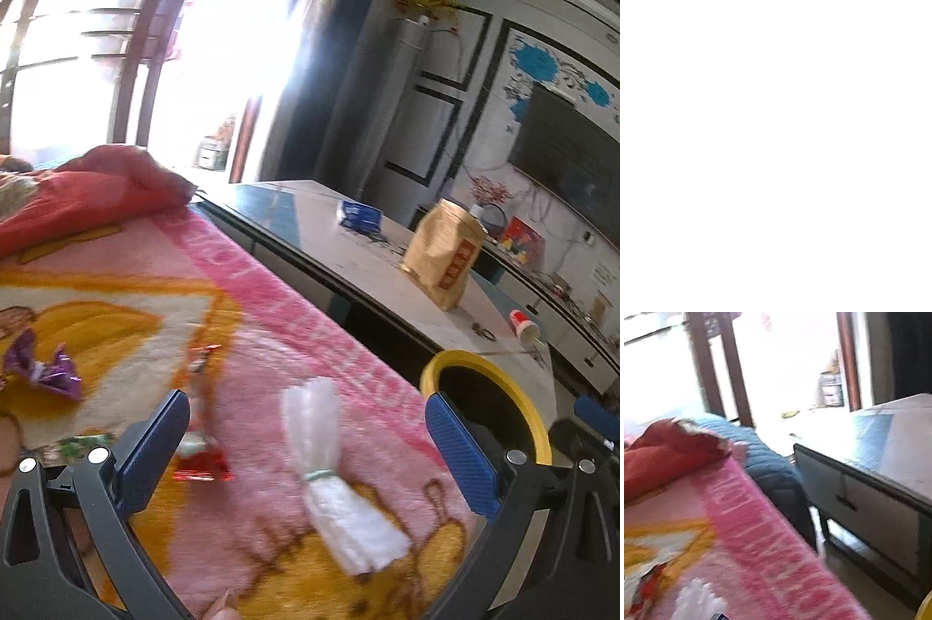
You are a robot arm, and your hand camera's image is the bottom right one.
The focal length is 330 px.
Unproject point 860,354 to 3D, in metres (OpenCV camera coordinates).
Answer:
(0.449, -0.664, 1.813)

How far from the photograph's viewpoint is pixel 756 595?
283 mm

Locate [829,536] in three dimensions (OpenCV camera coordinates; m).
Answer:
(0.193, 0.265, 1.202)

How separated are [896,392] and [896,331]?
1.205ft

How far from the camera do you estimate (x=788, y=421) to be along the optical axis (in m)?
2.898

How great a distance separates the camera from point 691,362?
65.18 inches

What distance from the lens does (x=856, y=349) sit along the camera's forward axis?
6.048ft

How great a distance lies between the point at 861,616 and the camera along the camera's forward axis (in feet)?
0.768

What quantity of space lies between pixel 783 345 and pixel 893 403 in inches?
57.79

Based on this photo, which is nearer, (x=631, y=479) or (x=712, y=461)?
(x=631, y=479)

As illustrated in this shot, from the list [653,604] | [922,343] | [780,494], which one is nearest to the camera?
[653,604]

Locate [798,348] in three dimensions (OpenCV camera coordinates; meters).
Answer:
(0.132, -0.960, 2.567)

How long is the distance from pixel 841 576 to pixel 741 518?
74.3cm

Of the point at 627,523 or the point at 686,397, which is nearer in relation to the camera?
the point at 627,523

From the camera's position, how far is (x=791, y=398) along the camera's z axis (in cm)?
295.8

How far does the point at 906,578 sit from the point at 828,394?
2.467 m

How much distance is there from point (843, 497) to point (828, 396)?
7.468ft

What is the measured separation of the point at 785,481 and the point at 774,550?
18.15 inches

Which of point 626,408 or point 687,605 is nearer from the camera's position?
point 687,605

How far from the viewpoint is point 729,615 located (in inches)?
10.50

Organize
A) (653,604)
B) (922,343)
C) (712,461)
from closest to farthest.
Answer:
(653,604)
(712,461)
(922,343)

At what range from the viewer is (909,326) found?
168.2 cm

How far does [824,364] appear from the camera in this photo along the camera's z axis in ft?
9.562
